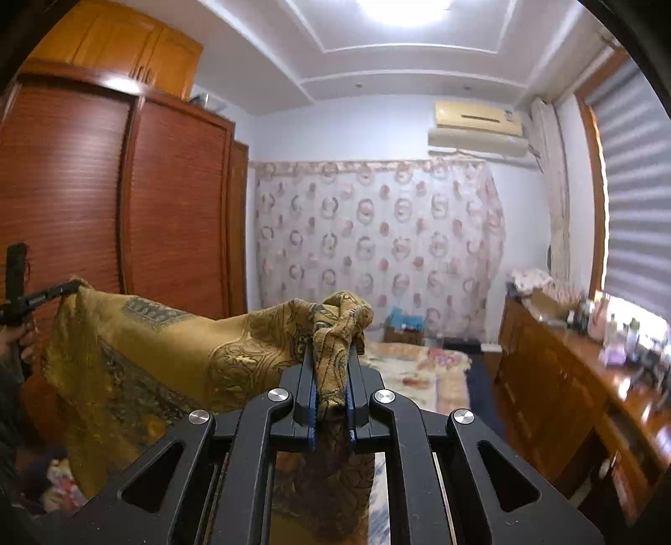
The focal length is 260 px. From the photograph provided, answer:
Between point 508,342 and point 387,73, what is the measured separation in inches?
93.42

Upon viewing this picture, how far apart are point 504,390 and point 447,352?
30.61 inches

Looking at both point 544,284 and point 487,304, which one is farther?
point 487,304

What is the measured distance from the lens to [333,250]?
2.27 m

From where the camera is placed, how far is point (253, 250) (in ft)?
8.22

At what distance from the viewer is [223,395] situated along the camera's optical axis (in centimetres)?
11.7

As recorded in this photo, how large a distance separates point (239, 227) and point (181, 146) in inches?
50.40

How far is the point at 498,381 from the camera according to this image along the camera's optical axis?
67.82 inches

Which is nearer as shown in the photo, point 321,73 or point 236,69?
point 236,69

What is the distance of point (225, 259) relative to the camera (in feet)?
4.93

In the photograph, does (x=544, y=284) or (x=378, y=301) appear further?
(x=378, y=301)

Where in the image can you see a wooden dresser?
[578,377]

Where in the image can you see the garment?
(167, 348)

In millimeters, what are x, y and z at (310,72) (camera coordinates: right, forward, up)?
(-158, 1612, 1659)

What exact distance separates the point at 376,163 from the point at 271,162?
1.00 meters

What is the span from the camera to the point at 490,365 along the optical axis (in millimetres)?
1786

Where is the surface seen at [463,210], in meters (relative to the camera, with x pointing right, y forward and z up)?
(1.089, 1.858, 0.539)

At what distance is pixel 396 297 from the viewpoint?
2.17 meters

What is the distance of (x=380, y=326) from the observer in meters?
2.24
